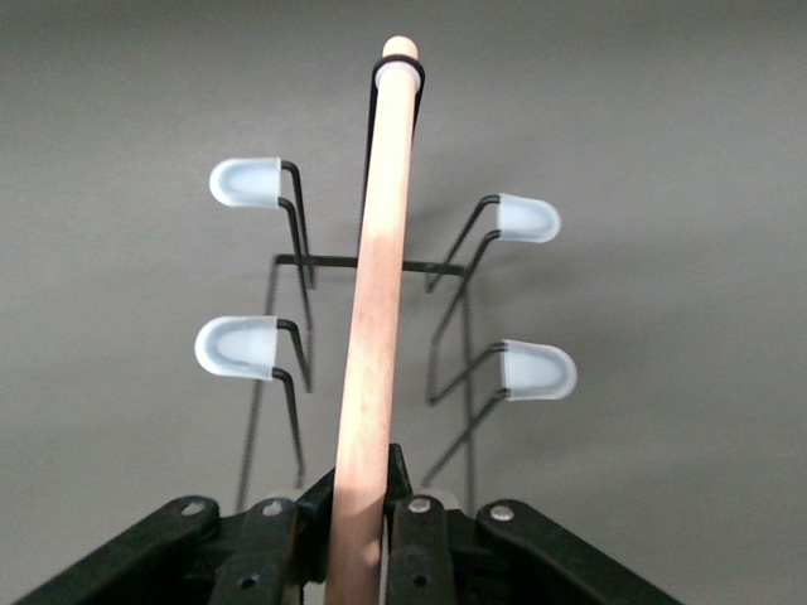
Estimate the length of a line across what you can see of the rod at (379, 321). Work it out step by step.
True span ≈ 1.3 cm
Edges: (352, 319), (397, 323)
Apparent span = √((397 − 352)² + (323 − 319)²) = 45 px
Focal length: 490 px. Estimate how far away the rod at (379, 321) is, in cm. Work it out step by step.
Depth = focal length × true span / apparent span = 490 × 1.3 / 45 = 14.2 cm
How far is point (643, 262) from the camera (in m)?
0.378
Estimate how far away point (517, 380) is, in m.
0.171
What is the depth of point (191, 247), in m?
0.376
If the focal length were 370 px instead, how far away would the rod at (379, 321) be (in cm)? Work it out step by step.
Depth = focal length × true span / apparent span = 370 × 1.3 / 45 = 10.7 cm
